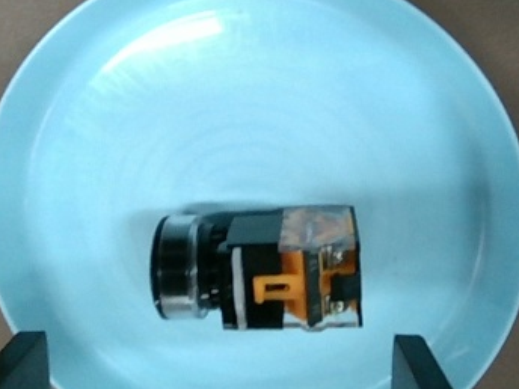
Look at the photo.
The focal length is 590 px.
the orange switch @ (260, 266) width estimate ... 3.9 centimeters.
range to the light blue plate @ (252, 79) ... 19.7 centimeters.
viewer distance to the orange switch @ (260, 266) ... 17.8 centimeters.
the orange switch @ (260, 266) length ... 6.5 centimeters.
